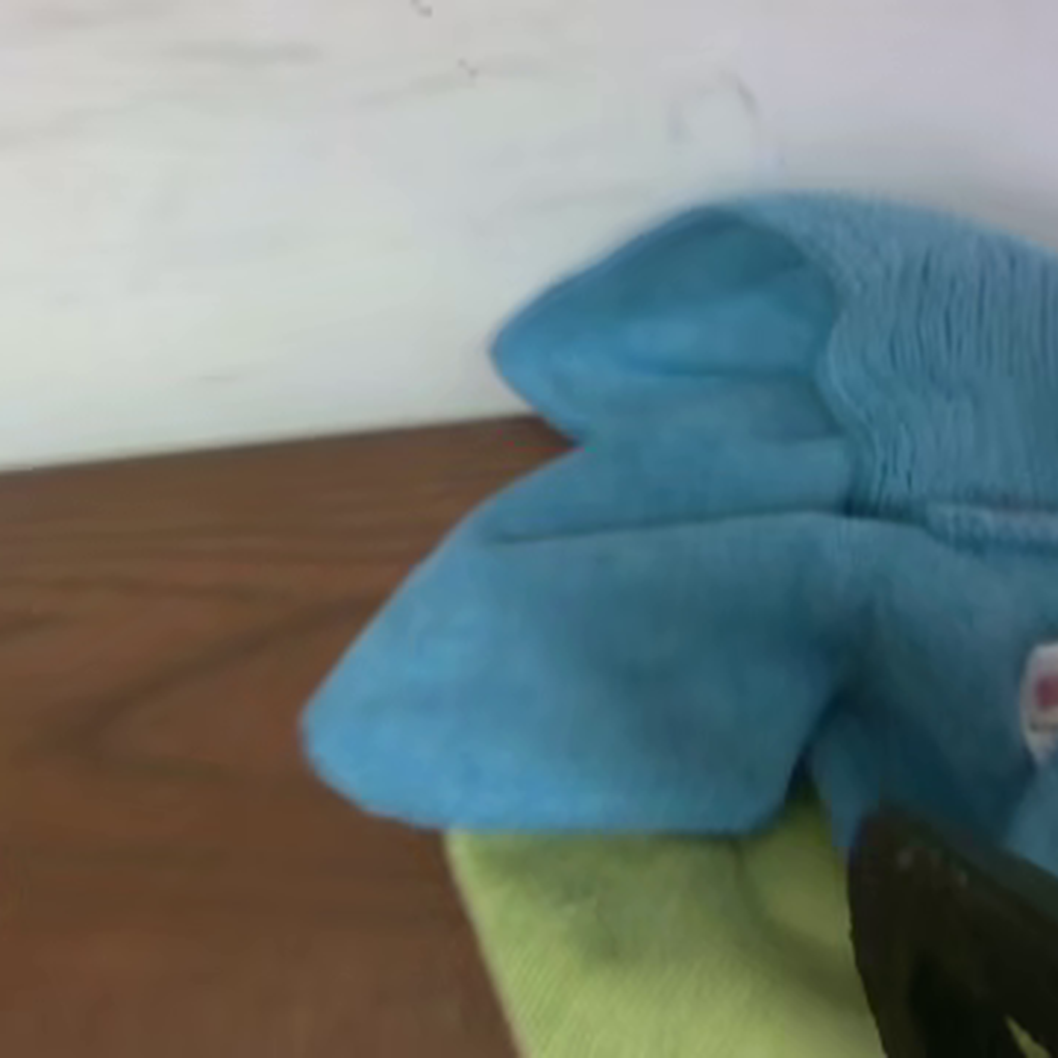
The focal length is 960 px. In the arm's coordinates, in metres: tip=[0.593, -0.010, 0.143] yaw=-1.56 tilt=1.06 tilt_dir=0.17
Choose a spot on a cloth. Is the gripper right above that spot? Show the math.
Cloth: pixel (915, 471)
Where the gripper would land: (570, 1041)
Offset right in the picture ~ 0.099 m
Offset up in the picture ~ 0.123 m
Picture right, in the arm's axes = (cos(yaw), sin(yaw)) = (cos(-1.56), sin(-1.56)) = (0.011, -1.000)
Picture up, in the arm's axes = (-sin(yaw), cos(yaw)) = (1.000, 0.011)
Move = offset right * picture right + offset up * picture up = 0.099 * (0.011, -1.000) + 0.123 * (1.000, 0.011) = (0.124, -0.098) m
Goal = tip + move = (0.593, -0.010) + (0.124, -0.098) = (0.717, -0.108) m
Length of the move = sqrt(0.124**2 + (-0.098)**2) = 0.158 m
Lined up (within 0.02 m)? 0.158 >= 0.02, so no
